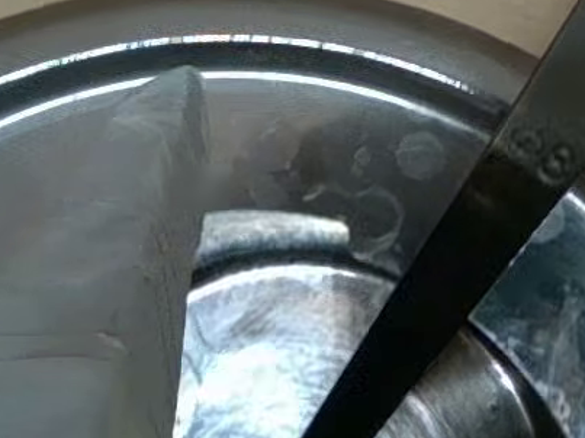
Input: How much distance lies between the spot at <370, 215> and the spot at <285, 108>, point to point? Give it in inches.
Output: 1.1
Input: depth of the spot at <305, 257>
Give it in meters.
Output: 0.185
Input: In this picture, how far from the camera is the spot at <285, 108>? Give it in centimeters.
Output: 18.8
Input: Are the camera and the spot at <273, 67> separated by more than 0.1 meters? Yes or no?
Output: yes
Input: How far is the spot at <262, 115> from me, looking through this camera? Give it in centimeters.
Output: 18.9
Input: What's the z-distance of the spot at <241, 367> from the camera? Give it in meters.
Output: 0.184
